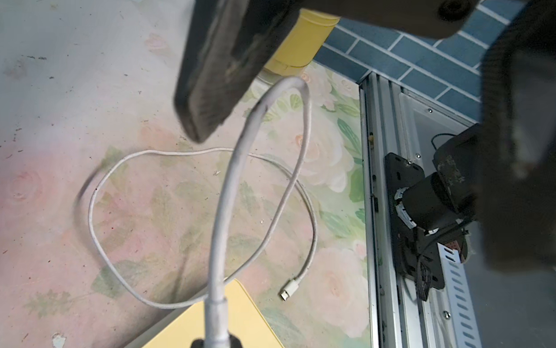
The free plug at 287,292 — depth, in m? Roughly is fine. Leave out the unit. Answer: 0.34
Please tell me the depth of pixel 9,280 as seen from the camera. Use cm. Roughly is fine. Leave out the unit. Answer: 21
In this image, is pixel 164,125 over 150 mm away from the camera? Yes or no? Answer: yes
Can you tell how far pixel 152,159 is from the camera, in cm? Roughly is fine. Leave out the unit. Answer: 33
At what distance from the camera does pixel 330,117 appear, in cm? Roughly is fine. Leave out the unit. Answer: 54
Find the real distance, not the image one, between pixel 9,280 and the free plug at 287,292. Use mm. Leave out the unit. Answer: 263
